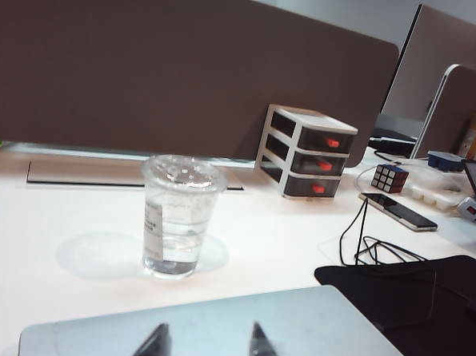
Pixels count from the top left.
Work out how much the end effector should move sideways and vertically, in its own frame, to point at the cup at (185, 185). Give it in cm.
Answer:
It's 5.5 cm to the left and 9.1 cm down in the gripper's frame.
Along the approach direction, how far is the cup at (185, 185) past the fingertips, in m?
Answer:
That'd be 0.258 m.
